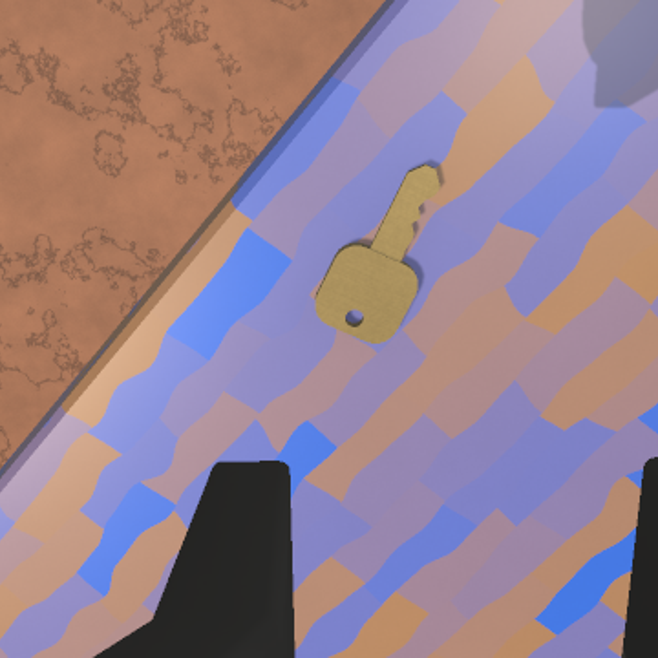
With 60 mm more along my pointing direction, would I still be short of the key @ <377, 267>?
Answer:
Yes.
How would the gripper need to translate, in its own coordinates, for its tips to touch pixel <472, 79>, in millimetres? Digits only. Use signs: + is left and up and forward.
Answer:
(-19, 34, 122)
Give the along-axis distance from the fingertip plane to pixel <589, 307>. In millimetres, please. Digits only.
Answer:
122
